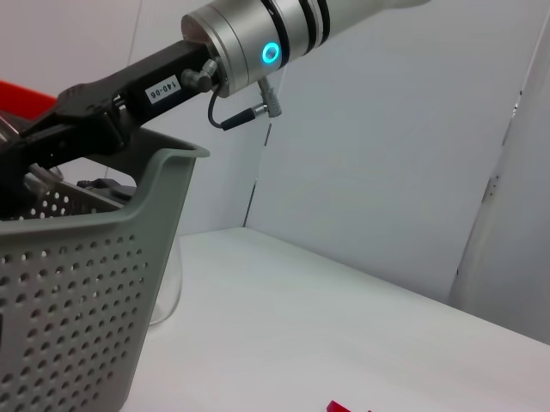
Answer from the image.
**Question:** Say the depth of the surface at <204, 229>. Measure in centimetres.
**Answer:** About 89.1 centimetres from the camera.

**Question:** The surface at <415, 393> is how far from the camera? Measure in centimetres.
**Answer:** It's 52.1 centimetres away.

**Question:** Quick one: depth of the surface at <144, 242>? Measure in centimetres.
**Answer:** Approximately 31.0 centimetres.

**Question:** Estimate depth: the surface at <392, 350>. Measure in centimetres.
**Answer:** Maybe 61.2 centimetres.

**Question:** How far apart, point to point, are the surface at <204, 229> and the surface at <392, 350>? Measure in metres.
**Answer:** Around 0.400 metres.

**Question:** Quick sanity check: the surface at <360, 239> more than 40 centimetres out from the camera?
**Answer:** yes

